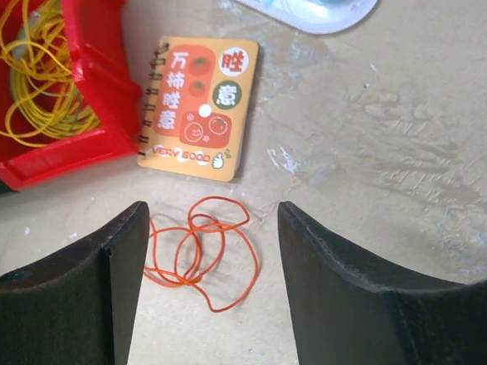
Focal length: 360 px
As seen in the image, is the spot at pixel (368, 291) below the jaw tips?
yes
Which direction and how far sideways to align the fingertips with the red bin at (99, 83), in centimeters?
left 7.6
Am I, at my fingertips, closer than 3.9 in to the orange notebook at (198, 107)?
no
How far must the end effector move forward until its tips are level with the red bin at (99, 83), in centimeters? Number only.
11.3
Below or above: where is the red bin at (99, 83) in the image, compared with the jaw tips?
above
